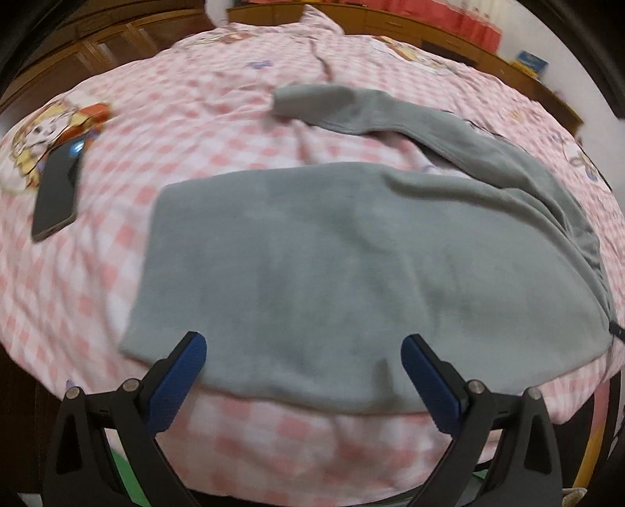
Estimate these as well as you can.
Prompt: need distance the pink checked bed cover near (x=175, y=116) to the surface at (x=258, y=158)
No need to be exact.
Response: Approximately 18 centimeters.

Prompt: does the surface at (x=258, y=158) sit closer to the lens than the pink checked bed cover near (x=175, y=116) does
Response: Yes.

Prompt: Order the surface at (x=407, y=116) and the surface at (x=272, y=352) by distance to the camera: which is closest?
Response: The surface at (x=272, y=352).

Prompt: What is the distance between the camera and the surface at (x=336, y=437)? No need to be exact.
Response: Approximately 12 centimeters.

